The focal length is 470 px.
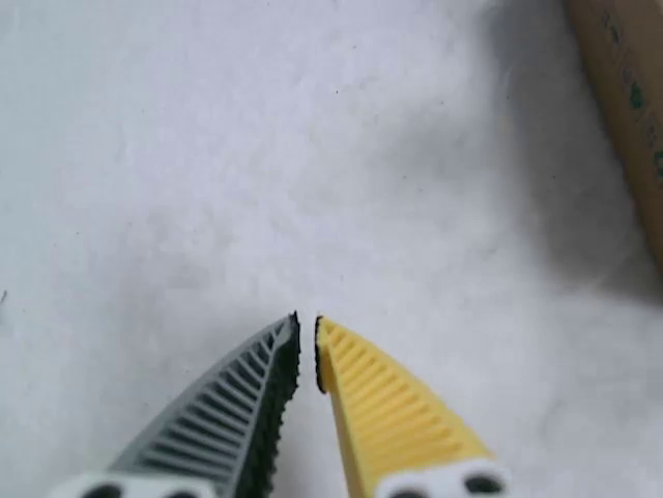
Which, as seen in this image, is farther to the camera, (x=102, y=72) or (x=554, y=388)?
(x=102, y=72)

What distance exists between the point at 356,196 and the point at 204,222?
6.6 cm

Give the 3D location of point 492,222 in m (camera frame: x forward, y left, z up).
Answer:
(0.162, -0.055, 0.009)

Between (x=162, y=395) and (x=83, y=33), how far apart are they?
0.210 m

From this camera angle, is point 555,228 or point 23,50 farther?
point 23,50

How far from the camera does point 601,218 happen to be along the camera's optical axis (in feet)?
0.499

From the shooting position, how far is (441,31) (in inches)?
7.61

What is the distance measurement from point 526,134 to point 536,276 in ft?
0.173

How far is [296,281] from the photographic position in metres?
0.176

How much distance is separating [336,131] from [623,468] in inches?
5.87

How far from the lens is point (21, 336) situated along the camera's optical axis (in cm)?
20.8

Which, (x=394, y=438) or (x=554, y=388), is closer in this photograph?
(x=394, y=438)

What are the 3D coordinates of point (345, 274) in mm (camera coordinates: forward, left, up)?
(172, -4, -9)

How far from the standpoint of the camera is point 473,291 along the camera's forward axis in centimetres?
15.7

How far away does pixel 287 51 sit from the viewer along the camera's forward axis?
21.4 centimetres

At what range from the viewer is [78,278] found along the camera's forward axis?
20.8 cm

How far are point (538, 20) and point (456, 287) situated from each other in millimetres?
111

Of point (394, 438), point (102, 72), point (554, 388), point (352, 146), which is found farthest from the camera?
point (102, 72)

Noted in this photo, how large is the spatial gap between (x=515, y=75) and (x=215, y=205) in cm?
12.9

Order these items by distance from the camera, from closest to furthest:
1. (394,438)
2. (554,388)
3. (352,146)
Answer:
(394,438) → (554,388) → (352,146)

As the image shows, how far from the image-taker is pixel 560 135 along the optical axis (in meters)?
0.165

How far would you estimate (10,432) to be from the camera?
0.636 ft

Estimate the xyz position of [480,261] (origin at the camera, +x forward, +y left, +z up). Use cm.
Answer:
(15.9, -5.0, -0.4)
